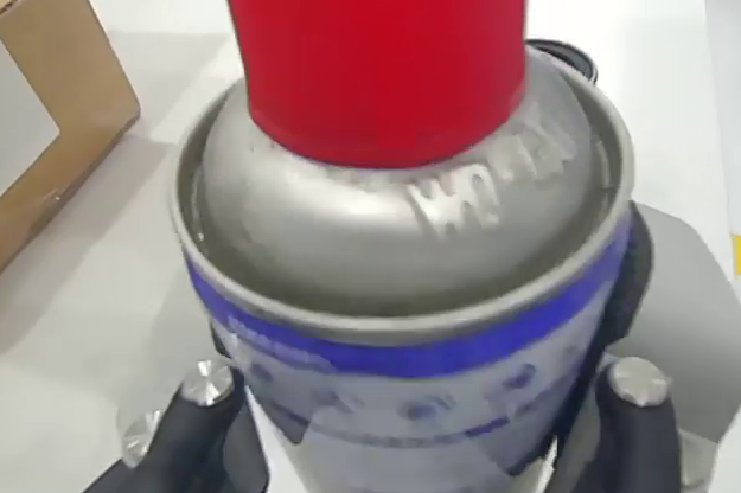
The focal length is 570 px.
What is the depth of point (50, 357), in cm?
25.0
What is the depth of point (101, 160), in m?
0.341
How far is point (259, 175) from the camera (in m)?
0.070
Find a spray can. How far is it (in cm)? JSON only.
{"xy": [401, 216], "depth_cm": 6.4}
